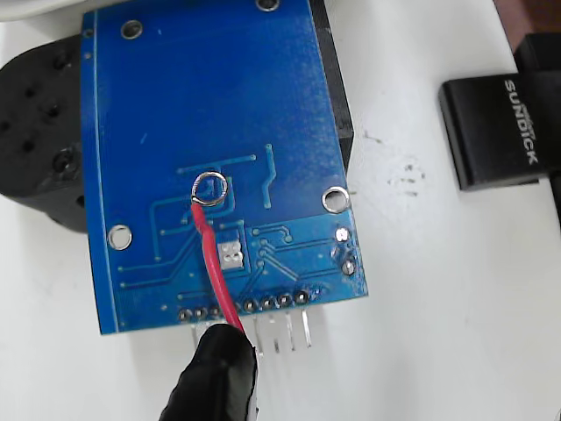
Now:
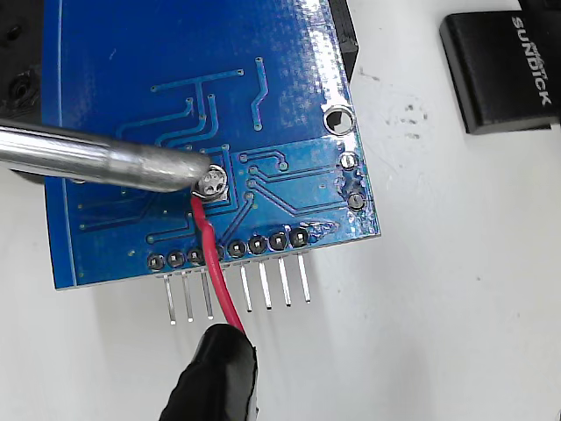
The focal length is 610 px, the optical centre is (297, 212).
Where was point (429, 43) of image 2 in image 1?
[429, 106]
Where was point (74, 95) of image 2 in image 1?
[112, 173]
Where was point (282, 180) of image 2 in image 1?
[287, 250]
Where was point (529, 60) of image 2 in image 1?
[519, 122]
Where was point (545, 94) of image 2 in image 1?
[533, 153]
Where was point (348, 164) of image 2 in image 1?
[342, 237]
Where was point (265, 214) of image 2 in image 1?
[273, 278]
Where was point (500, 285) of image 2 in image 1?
[486, 326]
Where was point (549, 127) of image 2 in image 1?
[537, 182]
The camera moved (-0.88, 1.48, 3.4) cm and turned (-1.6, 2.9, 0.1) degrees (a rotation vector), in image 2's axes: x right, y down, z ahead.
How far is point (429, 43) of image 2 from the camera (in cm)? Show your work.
Same point in image 1: (429, 106)
Lens distortion: too large to triangulate
Depth ≈ 24.9 cm
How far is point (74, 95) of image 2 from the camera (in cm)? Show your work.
Same point in image 1: (112, 173)
Lens distortion: too large to triangulate
Depth ≈ 15.8 cm
